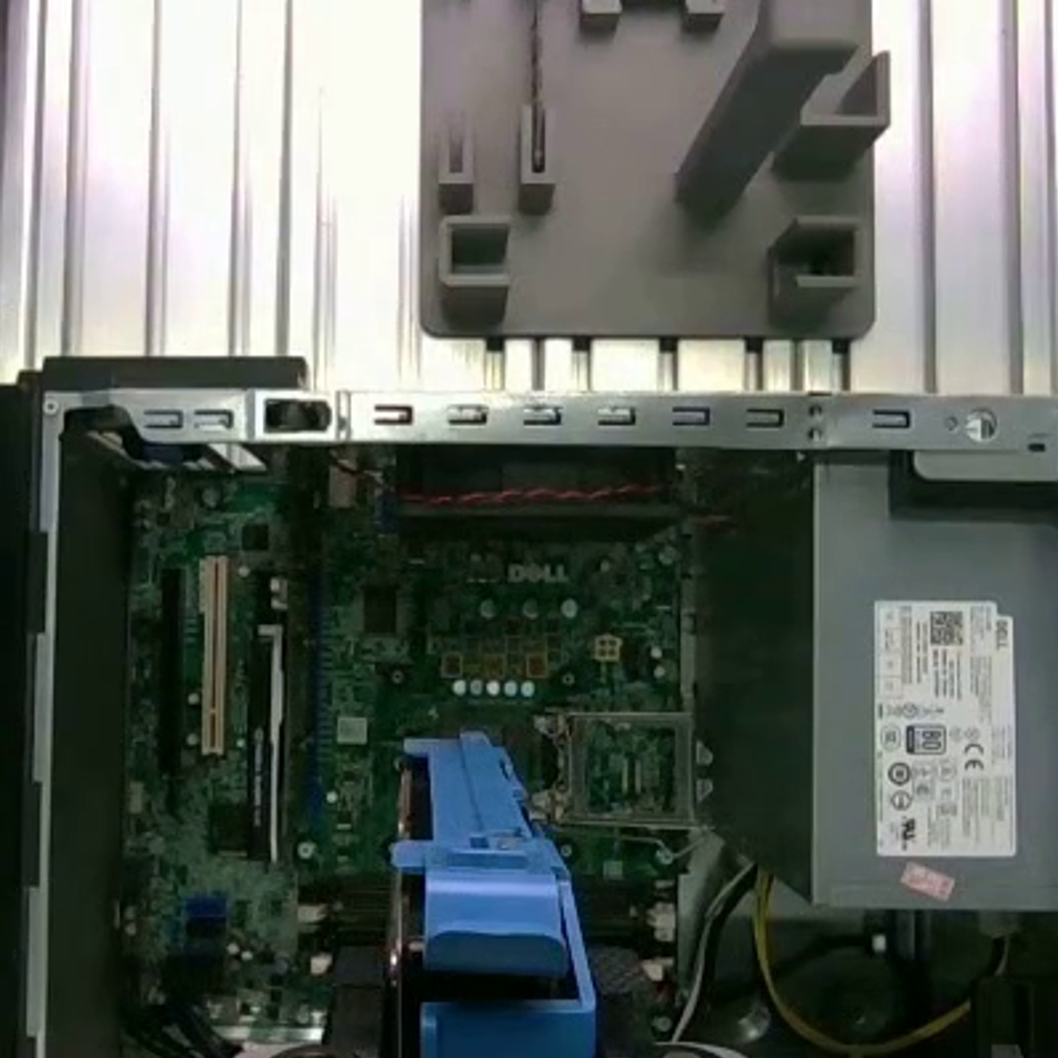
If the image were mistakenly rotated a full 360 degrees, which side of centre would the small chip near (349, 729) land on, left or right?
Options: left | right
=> left
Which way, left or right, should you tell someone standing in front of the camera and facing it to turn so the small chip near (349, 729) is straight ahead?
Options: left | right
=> right
